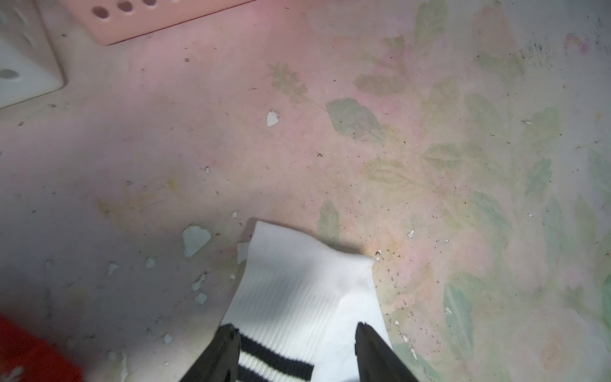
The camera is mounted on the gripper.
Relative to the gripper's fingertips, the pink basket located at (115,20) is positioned 11.4 cm left, 12.4 cm up and 10.5 cm forward.
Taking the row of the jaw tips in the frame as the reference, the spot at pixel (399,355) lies below it.
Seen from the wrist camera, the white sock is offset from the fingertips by 0.3 cm right.
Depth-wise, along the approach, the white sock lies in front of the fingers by 5.2 cm.
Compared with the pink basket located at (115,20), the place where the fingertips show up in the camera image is lower.
